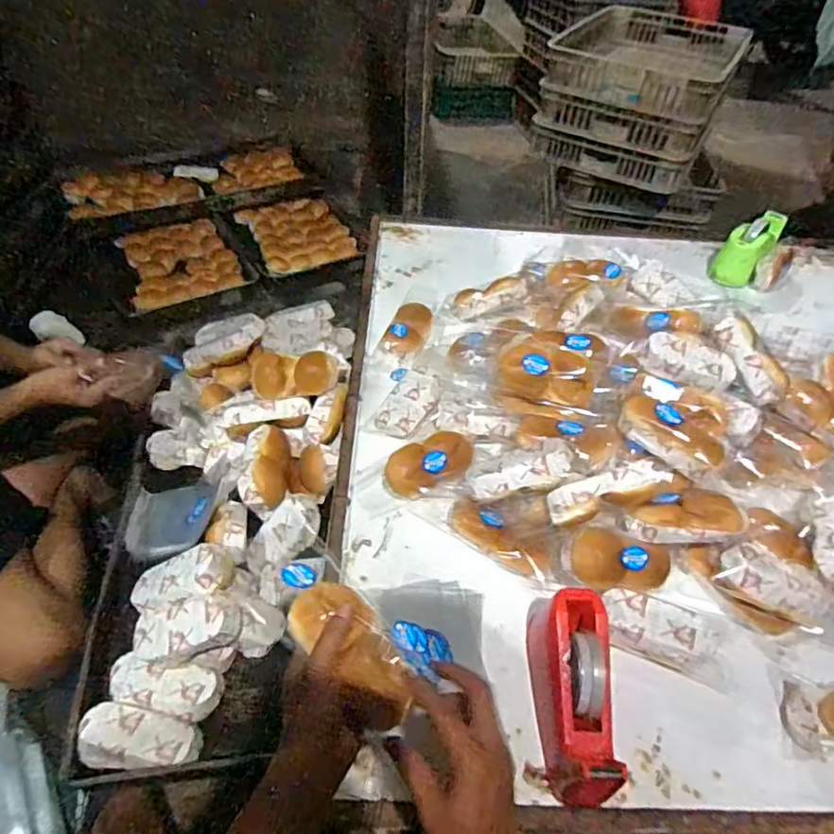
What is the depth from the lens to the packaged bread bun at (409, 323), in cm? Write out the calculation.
Edge pixels: (430, 290), (387, 369)
Real size parallel to the image plane: about 17.4 cm
Size in pixels = sqrt((430 - 387)^2 + (369 - 290)^2) = 90 px
Focal length: about 560 px
Distance from the camera = focal length * real size / size in pixels = 560 * 17.4 / 90 = 108.3 cm
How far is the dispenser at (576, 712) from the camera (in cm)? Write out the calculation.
Edge pixels: (560, 589), (590, 809)
Real size parallel to the image plane: about 25.0 cm
Size in pixels = sqrt((590 - 560)^2 + (809 - 589)^2) = 222 px
Distance from the camera = focal length * real size / size in pixels = 560 * 25.0 / 222 = 63.1 cm
